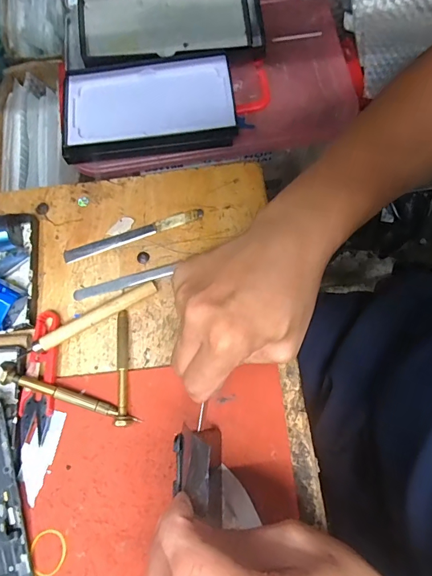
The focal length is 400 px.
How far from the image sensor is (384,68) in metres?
0.446

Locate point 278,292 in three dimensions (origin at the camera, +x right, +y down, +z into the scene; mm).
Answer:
(38, 3, 244)

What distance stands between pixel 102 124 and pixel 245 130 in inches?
5.75

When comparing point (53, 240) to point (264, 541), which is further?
point (53, 240)

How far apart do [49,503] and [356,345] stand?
0.340 meters

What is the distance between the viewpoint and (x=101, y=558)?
0.287m

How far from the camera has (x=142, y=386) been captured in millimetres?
319

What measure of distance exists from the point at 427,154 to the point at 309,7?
0.299 metres

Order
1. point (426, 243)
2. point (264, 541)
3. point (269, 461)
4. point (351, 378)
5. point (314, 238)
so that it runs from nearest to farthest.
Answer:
1. point (264, 541)
2. point (314, 238)
3. point (269, 461)
4. point (351, 378)
5. point (426, 243)

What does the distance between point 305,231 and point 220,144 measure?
0.625 feet

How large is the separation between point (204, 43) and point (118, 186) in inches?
7.70

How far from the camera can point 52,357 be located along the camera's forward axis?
0.325m

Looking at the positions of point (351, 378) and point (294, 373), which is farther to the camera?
point (351, 378)

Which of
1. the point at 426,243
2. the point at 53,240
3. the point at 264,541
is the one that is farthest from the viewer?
the point at 426,243

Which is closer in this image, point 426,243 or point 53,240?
point 53,240

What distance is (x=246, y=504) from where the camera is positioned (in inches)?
11.35

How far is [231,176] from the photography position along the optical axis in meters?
0.372

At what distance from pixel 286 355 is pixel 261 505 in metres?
0.118

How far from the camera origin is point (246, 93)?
43.0 cm

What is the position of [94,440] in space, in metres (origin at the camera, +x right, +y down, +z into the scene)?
(-0.093, 0.118, 0.308)

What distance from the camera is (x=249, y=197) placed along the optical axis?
36.7 cm

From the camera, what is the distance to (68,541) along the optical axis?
291 millimetres

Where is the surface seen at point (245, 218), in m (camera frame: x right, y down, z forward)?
(0.027, -0.063, 0.363)
